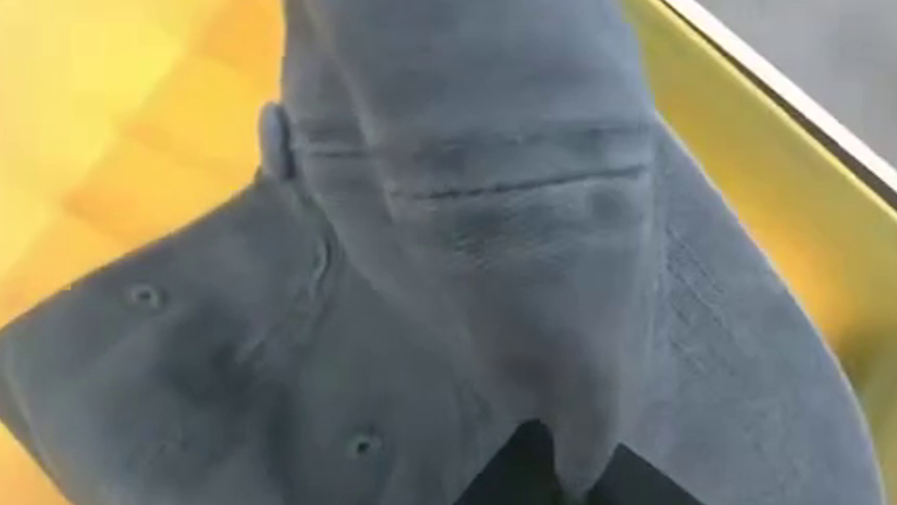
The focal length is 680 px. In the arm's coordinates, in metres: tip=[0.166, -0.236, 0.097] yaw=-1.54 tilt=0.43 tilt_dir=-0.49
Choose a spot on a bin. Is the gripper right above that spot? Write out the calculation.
Bin: pixel (61, 140)
Spot straight below the gripper: (456, 397)
Offset right in the image ≈ -0.115 m
Offset up in the image ≈ 0.075 m
Image right, in the arm's axes = (cos(yaw), sin(yaw)) = (cos(-1.54), sin(-1.54)) = (0.031, -1.000)
Image up, in the arm's axes = (-sin(yaw), cos(yaw)) = (1.000, 0.031)
Move = offset right * image right + offset up * image up = -0.115 * (0.031, -1.000) + 0.075 * (1.000, 0.031) = (0.071, 0.117) m
New position = tip + move = (0.166, -0.236) + (0.071, 0.117) = (0.237, -0.119) m
Length of the move = sqrt(0.071^2 + 0.117^2) = 0.137 m
Lined up (within 0.02 m)? 0.137 >= 0.02, so no
